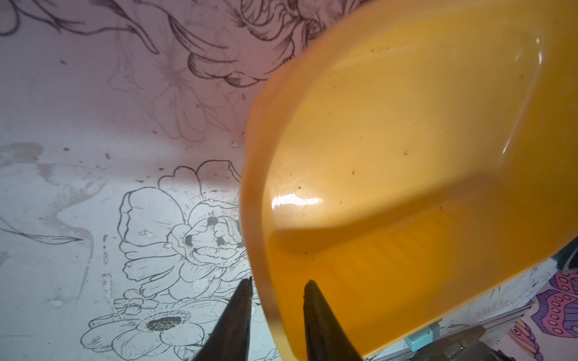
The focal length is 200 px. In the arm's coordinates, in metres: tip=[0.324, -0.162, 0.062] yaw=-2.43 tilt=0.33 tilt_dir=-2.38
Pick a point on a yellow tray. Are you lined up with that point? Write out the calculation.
Yellow tray: at (410, 182)
Where the gripper would land: (256, 226)
Gap right in the image ≈ 0.121 m
Gap up in the image ≈ 0.015 m
Image right, in the arm's axes = (cos(yaw), sin(yaw)) = (cos(-2.43), sin(-2.43)) = (-0.757, -0.653)
Image up, in the arm's axes = (-sin(yaw), cos(yaw)) = (0.653, -0.757)
Move = gap right × image right + gap up × image up = 0.121 × (-0.757, -0.653) + 0.015 × (0.653, -0.757) = (-0.082, -0.090) m
New position = tip + move = (0.324, -0.162) + (-0.082, -0.090) = (0.242, -0.252) m
Length of the move = √((-0.082)² + (-0.090)²) = 0.122 m
Lined up (within 0.02 m)? 0.122 ≥ 0.02, so no
